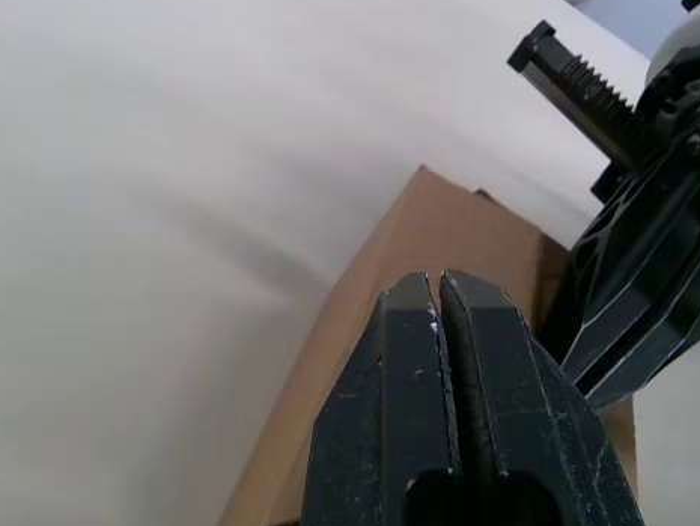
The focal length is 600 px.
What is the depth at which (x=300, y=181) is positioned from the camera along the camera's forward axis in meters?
0.231

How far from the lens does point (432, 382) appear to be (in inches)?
2.64

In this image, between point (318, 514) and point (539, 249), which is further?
point (539, 249)

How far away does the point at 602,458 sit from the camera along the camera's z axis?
6.0 centimetres

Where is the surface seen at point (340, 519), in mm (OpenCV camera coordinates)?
(-1, 24, 57)

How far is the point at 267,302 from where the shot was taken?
0.629 ft

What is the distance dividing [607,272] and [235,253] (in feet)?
0.397

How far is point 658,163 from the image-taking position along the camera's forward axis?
0.430 feet

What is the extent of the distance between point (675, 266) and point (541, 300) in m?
0.028

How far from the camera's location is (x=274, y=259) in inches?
8.03

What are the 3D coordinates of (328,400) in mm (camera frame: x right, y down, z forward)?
(-2, 16, 70)

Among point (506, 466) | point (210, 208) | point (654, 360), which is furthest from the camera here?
point (210, 208)

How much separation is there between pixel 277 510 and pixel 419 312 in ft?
0.130

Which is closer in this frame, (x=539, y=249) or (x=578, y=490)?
(x=578, y=490)

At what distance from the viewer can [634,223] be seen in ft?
0.407

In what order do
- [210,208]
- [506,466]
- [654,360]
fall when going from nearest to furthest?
[506,466] → [654,360] → [210,208]

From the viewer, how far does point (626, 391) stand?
0.105 meters

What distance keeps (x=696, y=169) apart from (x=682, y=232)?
1.5 cm

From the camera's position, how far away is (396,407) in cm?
6.4

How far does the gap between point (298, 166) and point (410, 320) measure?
0.167 metres

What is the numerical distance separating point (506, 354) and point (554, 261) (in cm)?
7.5

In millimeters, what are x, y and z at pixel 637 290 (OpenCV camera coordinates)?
(57, 5, 115)

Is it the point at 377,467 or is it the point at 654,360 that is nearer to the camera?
the point at 377,467
